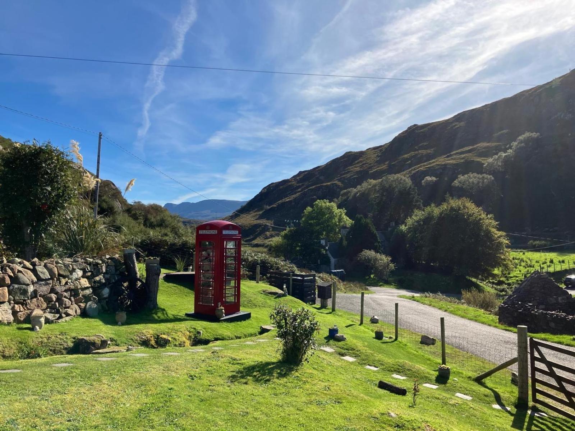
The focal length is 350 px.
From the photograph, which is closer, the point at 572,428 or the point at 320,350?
the point at 572,428

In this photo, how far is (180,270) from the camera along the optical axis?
56.9 feet

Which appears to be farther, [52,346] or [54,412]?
[52,346]

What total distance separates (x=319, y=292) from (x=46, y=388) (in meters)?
13.8

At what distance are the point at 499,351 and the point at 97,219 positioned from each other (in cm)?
1410

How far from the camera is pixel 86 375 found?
5.28 meters

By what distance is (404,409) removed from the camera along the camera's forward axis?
206 inches

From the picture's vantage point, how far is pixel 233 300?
12070mm

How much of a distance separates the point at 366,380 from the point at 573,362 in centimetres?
802

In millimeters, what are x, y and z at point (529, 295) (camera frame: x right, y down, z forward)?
(12144, 4030, 17484)

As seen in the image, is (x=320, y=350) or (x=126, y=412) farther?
(x=320, y=350)

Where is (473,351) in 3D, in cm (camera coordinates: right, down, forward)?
(618, 451, 1155)

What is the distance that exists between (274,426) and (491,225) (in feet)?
139

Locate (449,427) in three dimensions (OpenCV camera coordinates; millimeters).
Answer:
(2241, 2933, 4824)

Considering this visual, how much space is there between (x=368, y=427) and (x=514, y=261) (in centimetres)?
5061

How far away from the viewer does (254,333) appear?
10.8m

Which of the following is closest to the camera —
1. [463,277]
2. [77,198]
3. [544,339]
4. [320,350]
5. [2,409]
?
[2,409]

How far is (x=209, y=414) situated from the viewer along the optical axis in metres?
4.32

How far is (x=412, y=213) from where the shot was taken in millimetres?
75500

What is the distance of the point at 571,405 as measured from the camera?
6.48m

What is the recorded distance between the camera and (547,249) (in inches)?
2258

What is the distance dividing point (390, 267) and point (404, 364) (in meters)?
34.4

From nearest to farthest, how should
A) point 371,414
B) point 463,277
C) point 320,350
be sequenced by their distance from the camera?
point 371,414, point 320,350, point 463,277
